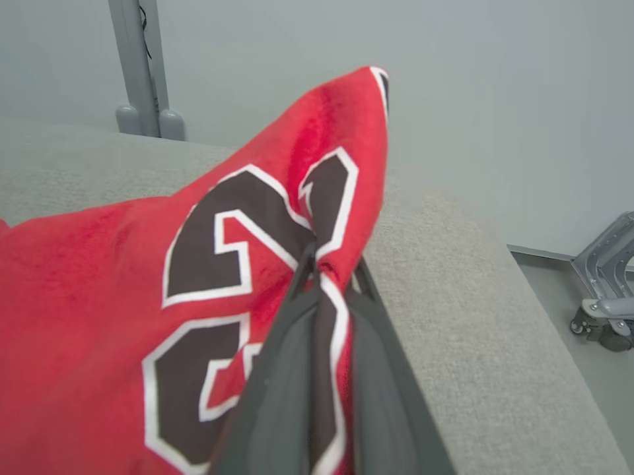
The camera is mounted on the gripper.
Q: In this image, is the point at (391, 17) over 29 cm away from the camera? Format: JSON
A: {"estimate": true}
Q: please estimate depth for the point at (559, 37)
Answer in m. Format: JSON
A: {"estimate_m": 0.447}
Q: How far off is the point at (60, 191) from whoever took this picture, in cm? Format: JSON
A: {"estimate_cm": 21.4}
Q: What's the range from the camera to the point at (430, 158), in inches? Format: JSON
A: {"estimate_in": 23.8}
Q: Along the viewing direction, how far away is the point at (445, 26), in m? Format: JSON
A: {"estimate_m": 0.443}
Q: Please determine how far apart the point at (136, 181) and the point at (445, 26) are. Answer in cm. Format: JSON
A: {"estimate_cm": 45.8}
